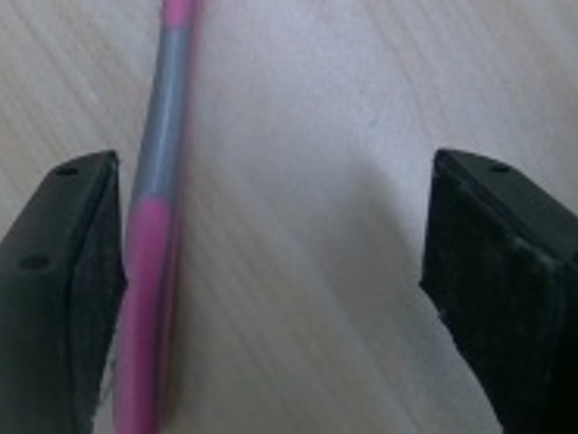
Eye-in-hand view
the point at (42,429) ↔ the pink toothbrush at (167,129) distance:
6.9 cm
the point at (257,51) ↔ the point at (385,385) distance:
6.9 cm
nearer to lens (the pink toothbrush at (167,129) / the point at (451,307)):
the point at (451,307)
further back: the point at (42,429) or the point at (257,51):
the point at (257,51)
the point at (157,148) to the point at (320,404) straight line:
5.9 cm
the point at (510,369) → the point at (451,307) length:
1.6 cm
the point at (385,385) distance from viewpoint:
13.6 cm
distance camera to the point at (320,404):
13.6 cm
